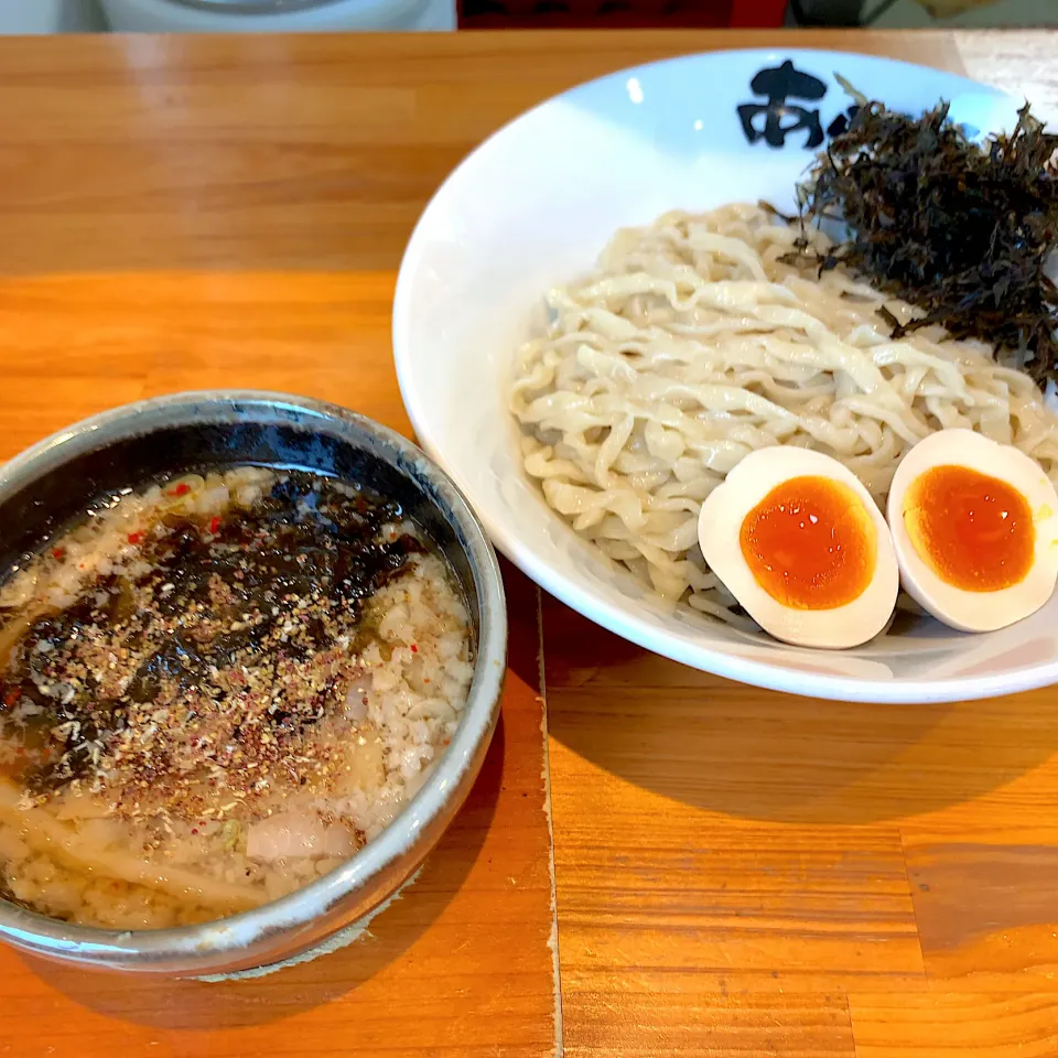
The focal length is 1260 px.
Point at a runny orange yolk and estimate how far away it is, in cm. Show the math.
Location: (810, 543)
Edges: (756, 506), (867, 584)
Size in pixels = sqrt((867 - 756)^2 + (584 - 506)^2) = 136 px
Physical size ≈ 3.3 cm
Depth = focal length * physical size / size in pixels = 1260 * 3.3 / 136 = 30.6 cm
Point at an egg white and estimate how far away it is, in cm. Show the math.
Location: (742, 576)
Edges: (729, 473), (870, 638)
Size in pixels = sqrt((870 - 729)^2 + (638 - 473)^2) = 217 px
Physical size ≈ 5.3 cm
Depth = focal length * physical size / size in pixels = 1260 * 5.3 / 217 = 30.8 cm
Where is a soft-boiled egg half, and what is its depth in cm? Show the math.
Location: (801, 548)
Edges: (731, 471), (878, 632)
Size in pixels = sqrt((878 - 731)^2 + (632 - 471)^2) = 218 px
Physical size ≈ 5.3 cm
Depth = focal length * physical size / size in pixels = 1260 * 5.3 / 218 = 30.6 cm
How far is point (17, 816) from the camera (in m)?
0.254
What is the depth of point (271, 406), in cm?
28.4
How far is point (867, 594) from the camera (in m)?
0.301
